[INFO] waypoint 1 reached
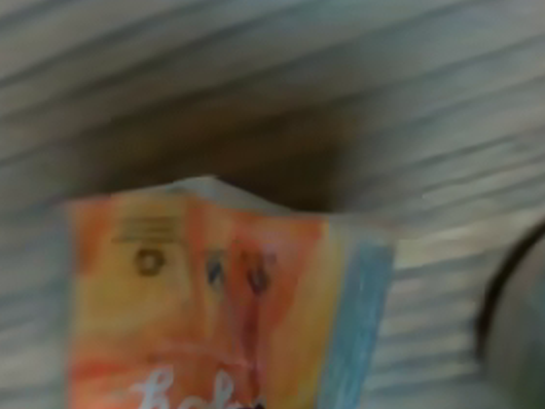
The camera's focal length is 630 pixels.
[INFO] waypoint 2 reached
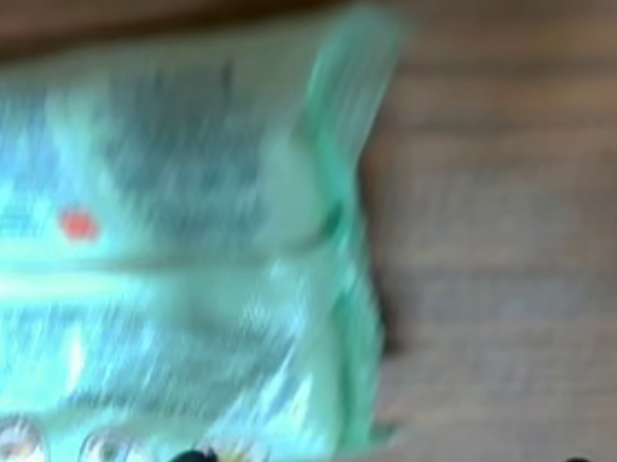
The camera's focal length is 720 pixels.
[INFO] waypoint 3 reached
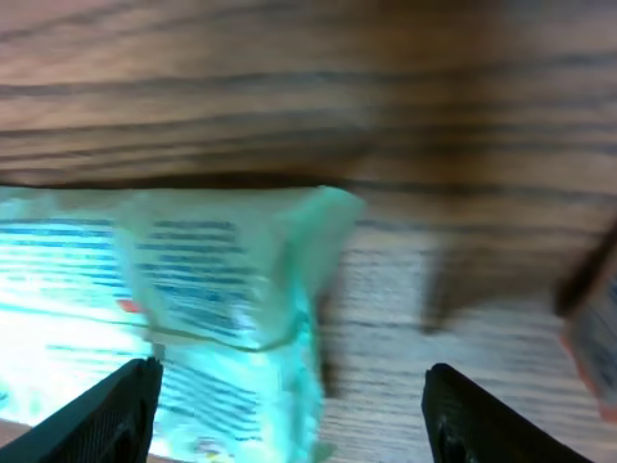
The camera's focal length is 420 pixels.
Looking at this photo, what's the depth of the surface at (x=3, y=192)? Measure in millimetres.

107

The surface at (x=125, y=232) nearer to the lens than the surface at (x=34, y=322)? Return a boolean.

true

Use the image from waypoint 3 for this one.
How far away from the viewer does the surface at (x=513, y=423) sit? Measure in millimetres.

66

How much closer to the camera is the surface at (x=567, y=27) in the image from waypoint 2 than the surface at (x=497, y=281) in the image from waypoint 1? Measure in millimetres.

22

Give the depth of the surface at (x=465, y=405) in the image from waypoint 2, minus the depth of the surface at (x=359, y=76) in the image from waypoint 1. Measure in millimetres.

27

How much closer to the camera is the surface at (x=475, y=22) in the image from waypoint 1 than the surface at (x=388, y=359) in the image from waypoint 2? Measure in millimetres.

26

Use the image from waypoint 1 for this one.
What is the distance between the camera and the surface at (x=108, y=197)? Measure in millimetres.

116

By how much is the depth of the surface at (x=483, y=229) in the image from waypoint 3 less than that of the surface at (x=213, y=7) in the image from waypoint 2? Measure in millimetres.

22

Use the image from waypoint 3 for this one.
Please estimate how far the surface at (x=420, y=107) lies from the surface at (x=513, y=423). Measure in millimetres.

58

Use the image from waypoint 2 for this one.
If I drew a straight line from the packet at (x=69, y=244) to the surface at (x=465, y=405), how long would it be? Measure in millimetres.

83

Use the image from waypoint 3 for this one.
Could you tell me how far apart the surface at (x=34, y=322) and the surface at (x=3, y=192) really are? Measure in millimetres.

35

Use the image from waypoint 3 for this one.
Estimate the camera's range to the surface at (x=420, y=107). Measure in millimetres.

83

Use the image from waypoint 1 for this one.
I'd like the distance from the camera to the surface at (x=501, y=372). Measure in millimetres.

125

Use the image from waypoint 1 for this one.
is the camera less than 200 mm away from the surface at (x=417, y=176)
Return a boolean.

true

